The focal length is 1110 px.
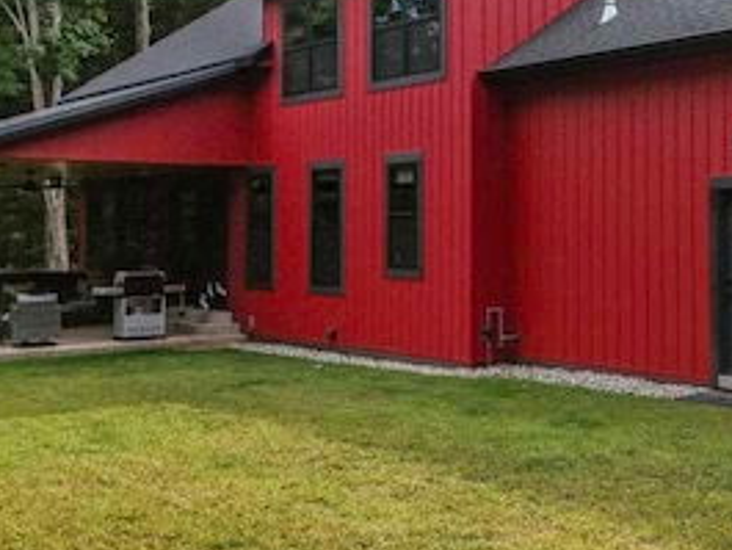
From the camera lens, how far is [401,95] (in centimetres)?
1232

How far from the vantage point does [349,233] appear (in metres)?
13.2

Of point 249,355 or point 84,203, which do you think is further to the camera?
point 84,203

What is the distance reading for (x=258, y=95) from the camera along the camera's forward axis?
15.0 metres

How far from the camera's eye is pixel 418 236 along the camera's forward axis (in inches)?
475

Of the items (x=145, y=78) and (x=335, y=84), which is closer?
(x=335, y=84)

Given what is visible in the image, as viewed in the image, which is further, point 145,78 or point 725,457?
point 145,78

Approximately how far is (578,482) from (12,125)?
30.6ft

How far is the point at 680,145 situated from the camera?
9.59 m

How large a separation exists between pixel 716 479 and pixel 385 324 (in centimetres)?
697

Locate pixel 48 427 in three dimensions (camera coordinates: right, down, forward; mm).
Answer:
(-2209, 1058, 8444)

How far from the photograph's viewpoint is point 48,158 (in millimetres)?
13448

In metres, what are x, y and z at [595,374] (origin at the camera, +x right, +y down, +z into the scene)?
(2.19, 0.96, 10.52)

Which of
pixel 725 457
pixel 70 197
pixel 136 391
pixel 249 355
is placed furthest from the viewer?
pixel 70 197

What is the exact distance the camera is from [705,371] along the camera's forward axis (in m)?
9.43

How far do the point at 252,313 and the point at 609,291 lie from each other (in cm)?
611

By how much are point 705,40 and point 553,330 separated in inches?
138

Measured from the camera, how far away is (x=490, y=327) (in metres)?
11.4

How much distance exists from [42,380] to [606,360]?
17.7ft

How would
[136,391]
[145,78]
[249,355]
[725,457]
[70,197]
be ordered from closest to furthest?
1. [725,457]
2. [136,391]
3. [249,355]
4. [145,78]
5. [70,197]

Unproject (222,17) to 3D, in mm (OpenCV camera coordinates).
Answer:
(-2489, -4525, 19852)

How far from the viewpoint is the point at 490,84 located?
11.4 metres

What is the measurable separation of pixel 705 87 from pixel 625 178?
1277 millimetres
